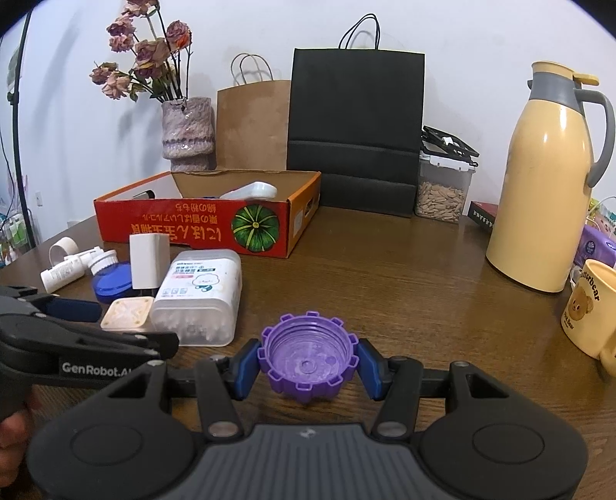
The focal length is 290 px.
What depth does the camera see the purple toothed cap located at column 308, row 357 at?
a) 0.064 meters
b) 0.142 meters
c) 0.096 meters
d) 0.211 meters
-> b
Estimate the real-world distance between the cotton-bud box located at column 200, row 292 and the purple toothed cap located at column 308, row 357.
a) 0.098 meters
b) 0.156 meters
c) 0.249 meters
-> a
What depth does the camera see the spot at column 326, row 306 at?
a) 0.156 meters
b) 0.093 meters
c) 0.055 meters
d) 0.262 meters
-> d
